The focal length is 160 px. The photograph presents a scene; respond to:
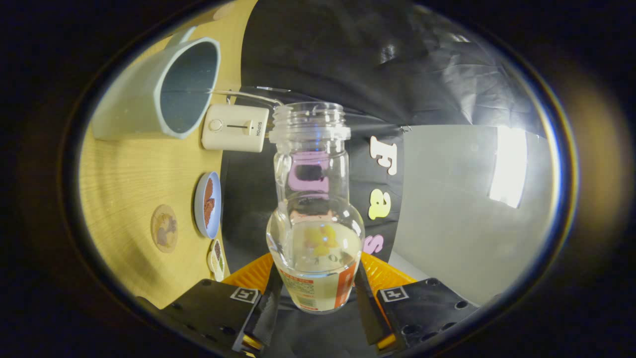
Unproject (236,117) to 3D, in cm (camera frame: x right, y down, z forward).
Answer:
(-22.3, -20.3, 35.0)

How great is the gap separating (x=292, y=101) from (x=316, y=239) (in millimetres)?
1079

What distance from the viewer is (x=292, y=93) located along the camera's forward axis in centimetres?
88.1

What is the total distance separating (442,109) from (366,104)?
0.590m

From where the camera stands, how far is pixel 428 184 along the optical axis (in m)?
1.453

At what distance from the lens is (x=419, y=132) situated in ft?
4.948

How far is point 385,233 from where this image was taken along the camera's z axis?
132.5 cm

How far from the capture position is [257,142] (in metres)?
0.396

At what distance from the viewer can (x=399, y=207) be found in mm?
1435

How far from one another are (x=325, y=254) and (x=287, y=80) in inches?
39.20

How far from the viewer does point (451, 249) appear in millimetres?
1133

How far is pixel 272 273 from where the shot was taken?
0.317ft

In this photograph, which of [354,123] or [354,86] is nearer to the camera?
[354,86]

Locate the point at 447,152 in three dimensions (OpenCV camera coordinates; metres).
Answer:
(1.242, -0.375, 1.233)

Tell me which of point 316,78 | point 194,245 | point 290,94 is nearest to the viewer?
point 194,245

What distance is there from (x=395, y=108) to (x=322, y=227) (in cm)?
130.3

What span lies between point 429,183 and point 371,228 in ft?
2.822

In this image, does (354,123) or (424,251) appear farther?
(424,251)

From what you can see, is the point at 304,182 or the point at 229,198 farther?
the point at 229,198

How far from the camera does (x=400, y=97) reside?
0.829 m

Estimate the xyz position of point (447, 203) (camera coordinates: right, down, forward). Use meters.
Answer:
(1.240, 0.199, 1.248)

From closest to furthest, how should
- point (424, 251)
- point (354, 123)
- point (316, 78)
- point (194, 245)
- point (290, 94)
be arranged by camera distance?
point (194, 245), point (316, 78), point (290, 94), point (354, 123), point (424, 251)

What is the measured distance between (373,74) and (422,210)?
5.056 ft
